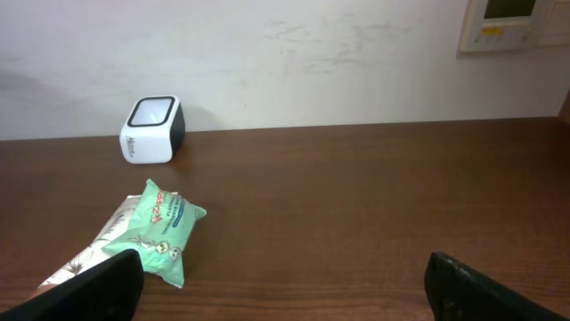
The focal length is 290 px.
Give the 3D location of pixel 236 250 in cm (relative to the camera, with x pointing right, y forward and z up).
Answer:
(-5.3, 33.1, -10.4)

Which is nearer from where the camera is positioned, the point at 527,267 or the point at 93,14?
the point at 527,267

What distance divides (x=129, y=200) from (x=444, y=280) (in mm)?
404

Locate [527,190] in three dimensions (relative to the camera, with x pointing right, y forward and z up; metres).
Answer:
(0.340, 0.397, -0.043)

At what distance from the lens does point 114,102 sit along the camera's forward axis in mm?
613

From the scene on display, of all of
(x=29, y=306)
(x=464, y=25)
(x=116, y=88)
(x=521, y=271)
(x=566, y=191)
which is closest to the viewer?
(x=29, y=306)

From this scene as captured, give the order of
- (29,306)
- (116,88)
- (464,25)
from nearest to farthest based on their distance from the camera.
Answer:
(29,306) < (464,25) < (116,88)

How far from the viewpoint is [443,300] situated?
0.279 feet

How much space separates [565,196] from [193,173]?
536 millimetres

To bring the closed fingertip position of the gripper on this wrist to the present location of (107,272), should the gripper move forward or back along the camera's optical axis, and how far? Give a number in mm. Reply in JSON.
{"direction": "back", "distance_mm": 18}

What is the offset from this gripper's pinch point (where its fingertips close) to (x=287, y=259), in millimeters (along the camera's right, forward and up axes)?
(5, 220, -74)

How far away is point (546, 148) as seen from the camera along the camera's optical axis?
495 mm

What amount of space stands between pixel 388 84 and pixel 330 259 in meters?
0.405

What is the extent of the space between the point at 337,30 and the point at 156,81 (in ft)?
1.224

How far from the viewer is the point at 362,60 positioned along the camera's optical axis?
1.820 ft

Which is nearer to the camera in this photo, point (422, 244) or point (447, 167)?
point (422, 244)

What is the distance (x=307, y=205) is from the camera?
394 millimetres

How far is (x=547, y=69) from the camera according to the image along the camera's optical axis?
21.80 inches

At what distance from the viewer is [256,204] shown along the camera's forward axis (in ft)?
1.320

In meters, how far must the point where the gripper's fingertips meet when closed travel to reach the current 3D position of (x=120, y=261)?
0.048

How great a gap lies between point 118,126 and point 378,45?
57.2 cm

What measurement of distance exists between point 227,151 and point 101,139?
12.22 inches

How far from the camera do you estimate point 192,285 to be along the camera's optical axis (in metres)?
0.291

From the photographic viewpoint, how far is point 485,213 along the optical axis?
0.361 m

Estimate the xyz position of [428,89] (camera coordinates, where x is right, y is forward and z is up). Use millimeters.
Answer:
(296, 580, 141)

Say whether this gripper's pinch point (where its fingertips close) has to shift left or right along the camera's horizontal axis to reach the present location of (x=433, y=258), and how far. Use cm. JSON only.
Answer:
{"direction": "right", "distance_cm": 4.9}

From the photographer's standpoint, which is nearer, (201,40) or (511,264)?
(511,264)
